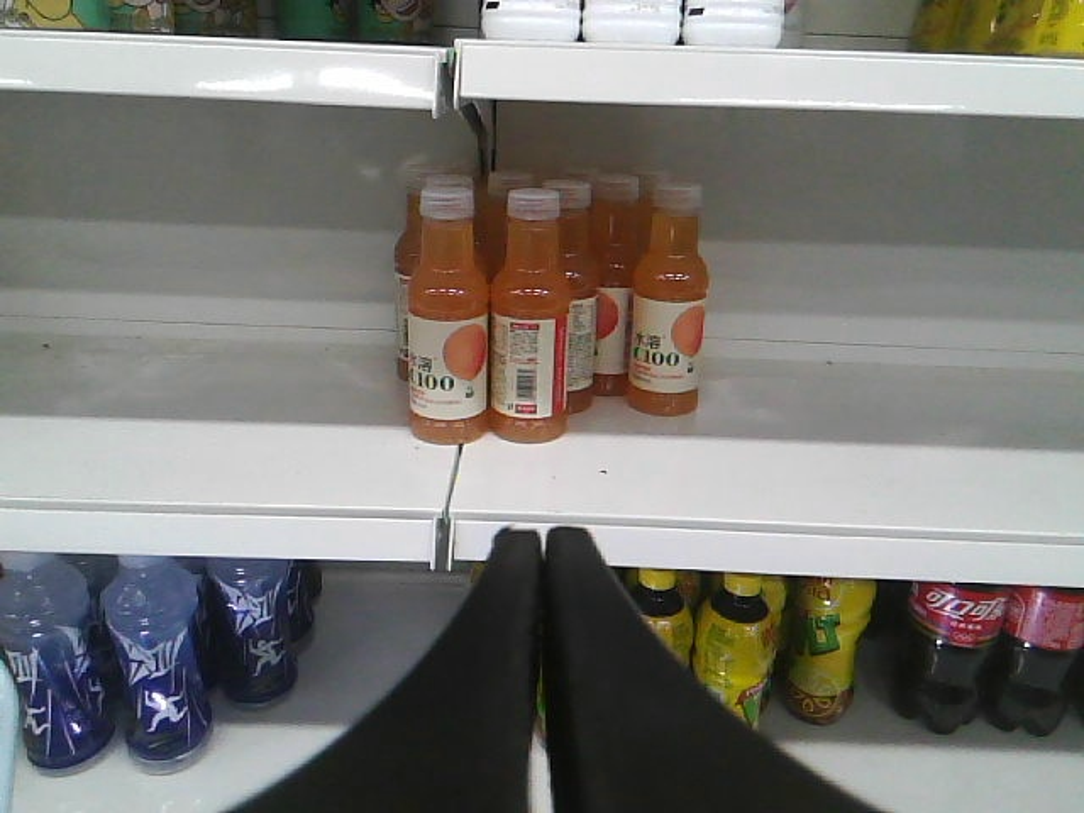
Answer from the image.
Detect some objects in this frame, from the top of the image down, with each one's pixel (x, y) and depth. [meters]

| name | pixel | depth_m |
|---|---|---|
| orange juice bottle | [649, 180] | 0.743 |
| orange juice bottle | [498, 183] | 0.676 |
| orange juice bottle | [613, 212] | 0.721 |
| orange juice bottle | [580, 266] | 0.671 |
| orange juice bottle | [671, 282] | 0.696 |
| orange juice bottle | [530, 295] | 0.632 |
| orange juice bottle | [449, 298] | 0.625 |
| dark blue bottle | [44, 600] | 0.670 |
| dark blue bottle | [151, 605] | 0.674 |
| yellow drink bottle | [830, 615] | 0.751 |
| cola bottle | [952, 629] | 0.747 |
| cola bottle | [1023, 681] | 0.766 |

